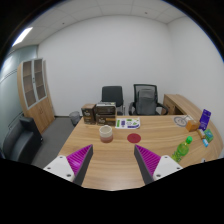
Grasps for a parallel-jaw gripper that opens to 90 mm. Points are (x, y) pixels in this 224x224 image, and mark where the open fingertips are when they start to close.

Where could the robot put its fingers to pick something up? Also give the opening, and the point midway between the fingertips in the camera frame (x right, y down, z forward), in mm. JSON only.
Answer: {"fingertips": [[98, 134], [113, 132]], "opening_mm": 90, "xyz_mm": [-39, 133, 524]}

